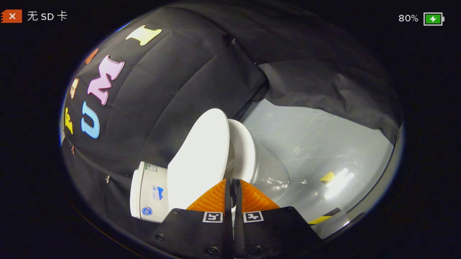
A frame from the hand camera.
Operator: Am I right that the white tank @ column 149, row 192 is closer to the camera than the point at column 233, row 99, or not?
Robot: yes
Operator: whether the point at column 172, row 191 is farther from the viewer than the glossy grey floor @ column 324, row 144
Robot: no
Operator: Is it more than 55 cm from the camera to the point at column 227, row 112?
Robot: yes
